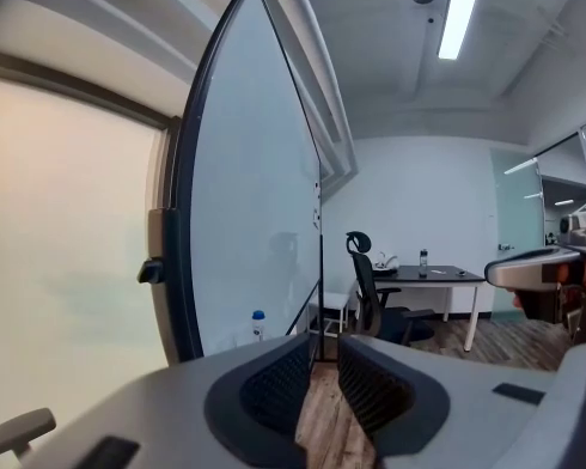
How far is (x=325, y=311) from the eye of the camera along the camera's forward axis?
2207 mm

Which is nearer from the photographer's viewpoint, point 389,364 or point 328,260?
point 389,364

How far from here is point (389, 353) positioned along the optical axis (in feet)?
0.211

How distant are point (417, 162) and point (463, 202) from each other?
0.780 meters

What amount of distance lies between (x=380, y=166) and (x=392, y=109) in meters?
0.952

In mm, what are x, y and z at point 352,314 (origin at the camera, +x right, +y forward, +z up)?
(788, 2220, -1084)

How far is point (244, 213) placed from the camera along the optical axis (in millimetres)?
313

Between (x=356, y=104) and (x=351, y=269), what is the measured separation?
2.441 m

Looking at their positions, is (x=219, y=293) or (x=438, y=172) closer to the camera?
(x=219, y=293)

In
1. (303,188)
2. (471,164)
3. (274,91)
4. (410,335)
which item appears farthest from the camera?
(471,164)

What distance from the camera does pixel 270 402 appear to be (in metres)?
0.065

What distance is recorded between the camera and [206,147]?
21.3cm

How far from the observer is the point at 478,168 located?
5.073 feet

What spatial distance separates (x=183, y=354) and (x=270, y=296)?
0.266m

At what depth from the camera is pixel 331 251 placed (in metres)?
2.354

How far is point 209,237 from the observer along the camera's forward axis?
0.741 ft

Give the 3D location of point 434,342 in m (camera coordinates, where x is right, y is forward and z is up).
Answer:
(1.444, 1.335, -1.124)

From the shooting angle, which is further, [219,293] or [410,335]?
[410,335]

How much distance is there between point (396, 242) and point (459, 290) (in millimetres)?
1087

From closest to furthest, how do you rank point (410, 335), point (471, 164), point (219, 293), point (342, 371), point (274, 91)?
point (342, 371), point (219, 293), point (274, 91), point (410, 335), point (471, 164)

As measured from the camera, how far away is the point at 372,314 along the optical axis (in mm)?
1102

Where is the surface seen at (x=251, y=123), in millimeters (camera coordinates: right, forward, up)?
(-84, 325, 214)

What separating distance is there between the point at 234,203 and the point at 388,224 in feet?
7.159
